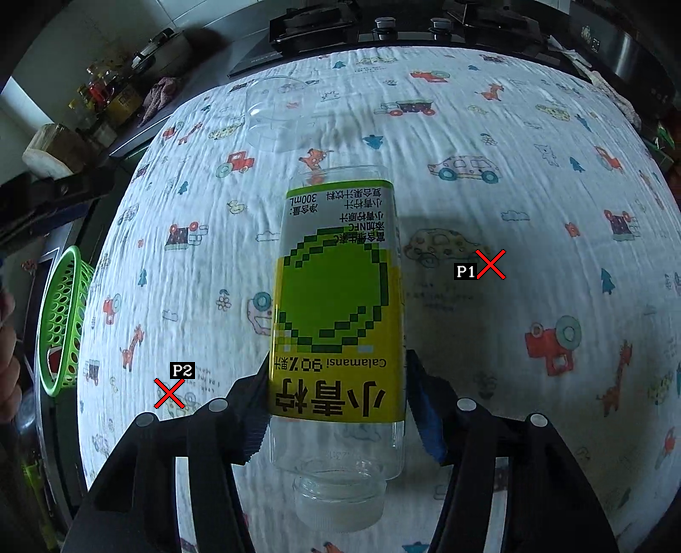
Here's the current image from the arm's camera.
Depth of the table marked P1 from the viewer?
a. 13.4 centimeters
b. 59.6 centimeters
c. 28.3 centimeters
a
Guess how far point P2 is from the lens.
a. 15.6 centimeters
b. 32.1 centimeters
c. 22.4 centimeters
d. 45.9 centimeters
a
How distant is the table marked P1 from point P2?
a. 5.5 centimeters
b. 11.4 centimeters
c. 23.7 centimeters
c
